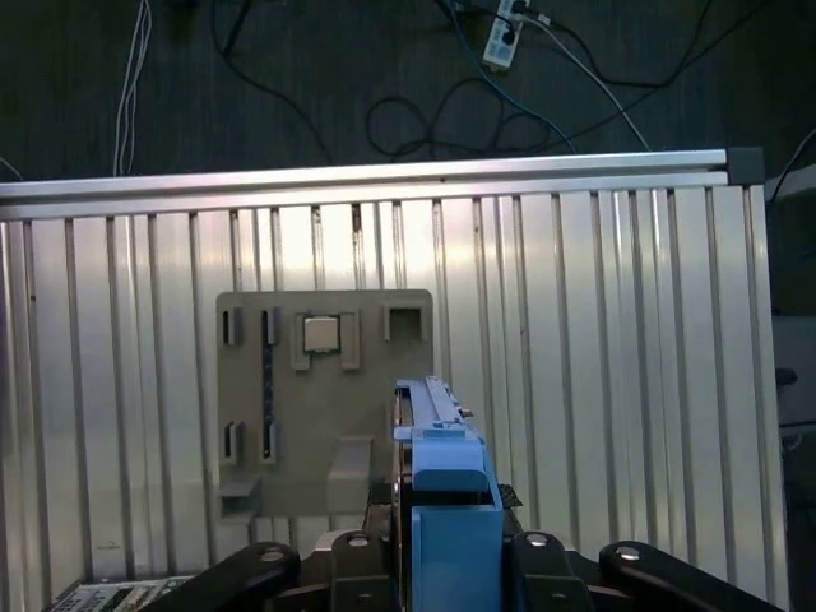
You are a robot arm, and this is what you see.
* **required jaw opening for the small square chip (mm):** 32
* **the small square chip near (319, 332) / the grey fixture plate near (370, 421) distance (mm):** 99
